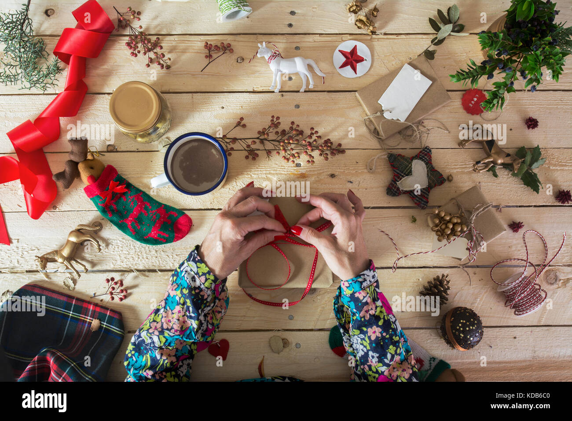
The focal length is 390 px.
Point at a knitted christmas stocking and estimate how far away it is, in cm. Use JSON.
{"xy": [136, 209], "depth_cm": 54.0}
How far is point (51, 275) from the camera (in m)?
0.547
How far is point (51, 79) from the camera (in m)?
0.552
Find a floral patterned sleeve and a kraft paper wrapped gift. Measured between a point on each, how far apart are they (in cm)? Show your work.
Floral patterned sleeve: at (178, 325), depth ≈ 46.6 cm
Kraft paper wrapped gift: at (295, 254), depth ≈ 51.1 cm
Difference across the image ≈ 16.1 cm
Depth difference = 51.1 - 46.6 = 4.5 cm
Distance = sqrt(difference across the image^2 + depth difference^2) = sqrt(16.1^2 + 4.5^2) = 16.7 cm
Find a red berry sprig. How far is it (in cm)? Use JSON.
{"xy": [283, 143], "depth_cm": 54.3}
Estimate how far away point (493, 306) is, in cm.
55.3
